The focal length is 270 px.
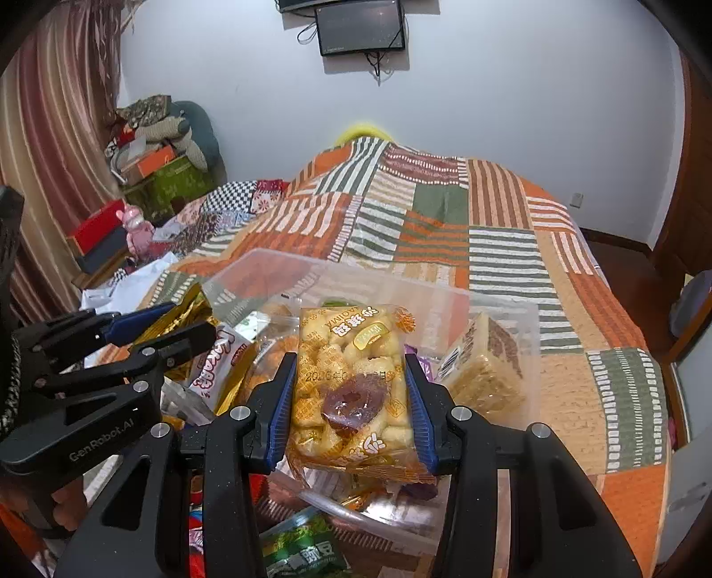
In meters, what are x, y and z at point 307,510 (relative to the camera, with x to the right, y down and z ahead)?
(-0.024, 0.129, 0.126)

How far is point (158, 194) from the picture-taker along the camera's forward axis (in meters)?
1.134

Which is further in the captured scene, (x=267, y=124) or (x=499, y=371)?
(x=267, y=124)

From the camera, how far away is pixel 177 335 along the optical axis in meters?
0.121

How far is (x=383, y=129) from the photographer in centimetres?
119.6

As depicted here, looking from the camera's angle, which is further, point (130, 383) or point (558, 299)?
point (558, 299)

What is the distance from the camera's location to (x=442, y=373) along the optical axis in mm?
164

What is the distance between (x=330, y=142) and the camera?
1296 millimetres

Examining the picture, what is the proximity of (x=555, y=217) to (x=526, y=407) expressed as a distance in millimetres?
461

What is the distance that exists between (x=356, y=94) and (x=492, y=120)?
2.252ft

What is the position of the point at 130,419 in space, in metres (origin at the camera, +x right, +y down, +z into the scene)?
(-0.076, 0.043, 0.066)

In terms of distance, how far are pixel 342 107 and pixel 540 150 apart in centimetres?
105.9

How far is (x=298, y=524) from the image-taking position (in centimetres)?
11.8

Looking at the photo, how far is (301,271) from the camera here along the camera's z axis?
0.237 m

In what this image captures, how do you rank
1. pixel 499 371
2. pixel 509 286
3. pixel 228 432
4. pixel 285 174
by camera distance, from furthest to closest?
pixel 285 174 → pixel 509 286 → pixel 499 371 → pixel 228 432

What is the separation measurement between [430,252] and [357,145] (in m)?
0.380

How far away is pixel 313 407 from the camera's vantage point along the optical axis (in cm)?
9.0

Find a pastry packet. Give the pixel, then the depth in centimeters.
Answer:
[351, 382], 9.6 centimeters
